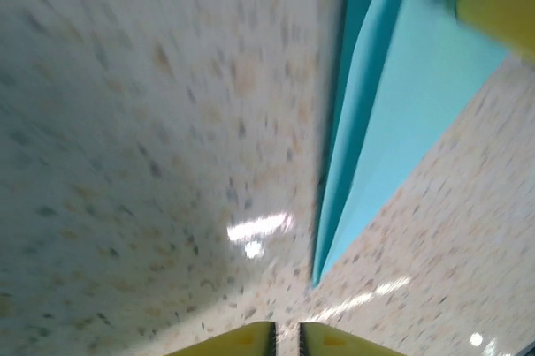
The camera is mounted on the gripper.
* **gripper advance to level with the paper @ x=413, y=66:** 5.8 centimetres
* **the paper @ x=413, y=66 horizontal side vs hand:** right
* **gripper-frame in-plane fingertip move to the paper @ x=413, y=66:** 4.1 centimetres right, 6.4 centimetres up
